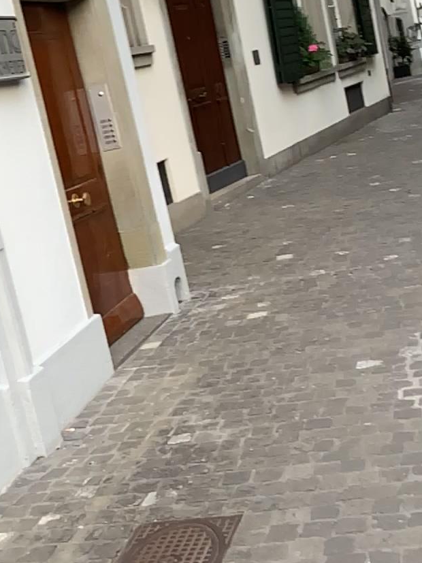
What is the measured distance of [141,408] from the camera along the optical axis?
15.4 ft

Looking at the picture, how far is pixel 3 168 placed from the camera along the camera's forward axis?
457 centimetres

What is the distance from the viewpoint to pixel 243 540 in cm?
328

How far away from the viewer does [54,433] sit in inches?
178

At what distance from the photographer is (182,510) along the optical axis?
141 inches

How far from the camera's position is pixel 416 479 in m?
3.44

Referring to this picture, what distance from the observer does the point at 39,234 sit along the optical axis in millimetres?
4792
